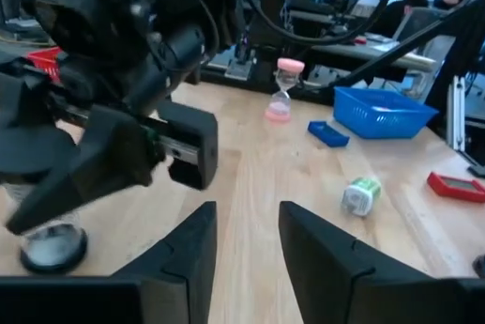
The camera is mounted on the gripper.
Work out how far the small timer is from the camera's viewpoint.
1: 82.2 centimeters
2: 38.0 centimeters
Answer: 2: 38.0 centimeters
Please estimate how far the small hourglass at (292, 67) lies ahead of the gripper tips along its pointing axis.
1: 79.5 centimeters
2: 40.8 centimeters
3: 154.8 centimeters
4: 20.9 centimeters
Answer: 2: 40.8 centimeters
From the jaws, how far left or right is the small timer?
1: right 29.0 centimeters
2: left 29.0 centimeters
Answer: 1: right 29.0 centimeters
right shift needed to reach the small hourglass at (292, 67)?
1: Yes
2: No
Answer: 1: Yes
